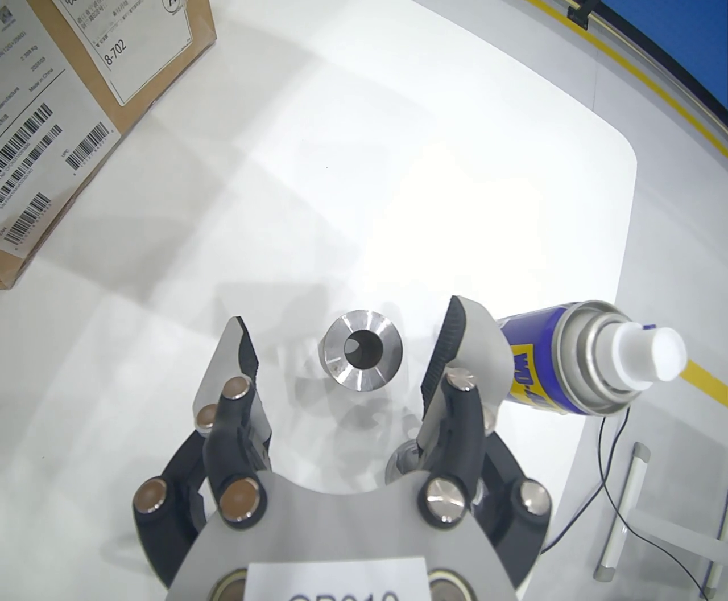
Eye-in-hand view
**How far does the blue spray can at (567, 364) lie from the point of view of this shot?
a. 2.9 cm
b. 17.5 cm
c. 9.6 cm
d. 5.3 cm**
c

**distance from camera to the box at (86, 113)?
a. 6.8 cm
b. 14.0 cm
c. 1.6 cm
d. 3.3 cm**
b

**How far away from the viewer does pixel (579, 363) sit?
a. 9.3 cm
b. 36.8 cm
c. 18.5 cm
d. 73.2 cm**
a

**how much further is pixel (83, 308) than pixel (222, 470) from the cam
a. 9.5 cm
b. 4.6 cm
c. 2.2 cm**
a

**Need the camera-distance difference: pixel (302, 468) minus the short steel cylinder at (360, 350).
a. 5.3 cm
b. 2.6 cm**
b

